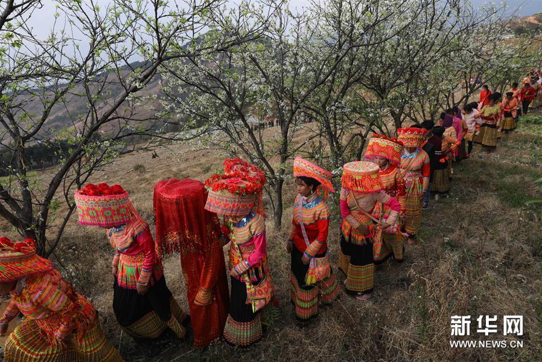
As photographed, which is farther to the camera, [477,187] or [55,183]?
[477,187]

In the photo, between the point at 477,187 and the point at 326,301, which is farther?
the point at 477,187

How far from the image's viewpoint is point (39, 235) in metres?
3.69

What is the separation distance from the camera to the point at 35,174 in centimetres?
360

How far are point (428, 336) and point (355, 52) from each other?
15.8 ft

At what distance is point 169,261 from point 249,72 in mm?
3942

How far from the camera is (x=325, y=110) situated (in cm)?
601

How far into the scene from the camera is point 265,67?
5.56 metres

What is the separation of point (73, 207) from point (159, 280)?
1.55 metres

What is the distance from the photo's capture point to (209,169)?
49.8 ft

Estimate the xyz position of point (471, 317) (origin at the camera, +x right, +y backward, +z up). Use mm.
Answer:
(2294, -3531, -1564)

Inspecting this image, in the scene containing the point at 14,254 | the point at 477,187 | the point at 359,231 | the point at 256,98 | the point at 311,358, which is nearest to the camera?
the point at 14,254

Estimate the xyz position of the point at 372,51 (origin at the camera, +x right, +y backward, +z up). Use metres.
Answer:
(2.11, -6.38, 2.68)

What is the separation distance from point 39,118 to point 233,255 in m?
2.79

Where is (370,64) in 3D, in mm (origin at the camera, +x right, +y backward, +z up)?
(2088, -6431, 2435)

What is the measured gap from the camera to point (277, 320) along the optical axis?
3.97 meters

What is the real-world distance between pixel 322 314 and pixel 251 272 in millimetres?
1288

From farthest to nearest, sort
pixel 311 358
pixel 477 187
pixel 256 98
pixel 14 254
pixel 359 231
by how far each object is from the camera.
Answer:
1. pixel 477 187
2. pixel 256 98
3. pixel 359 231
4. pixel 311 358
5. pixel 14 254

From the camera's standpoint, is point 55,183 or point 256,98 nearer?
point 55,183

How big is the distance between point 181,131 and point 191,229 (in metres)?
1.92

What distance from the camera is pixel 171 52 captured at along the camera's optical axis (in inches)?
154

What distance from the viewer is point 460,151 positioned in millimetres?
8890

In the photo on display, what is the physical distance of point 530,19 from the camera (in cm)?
5101
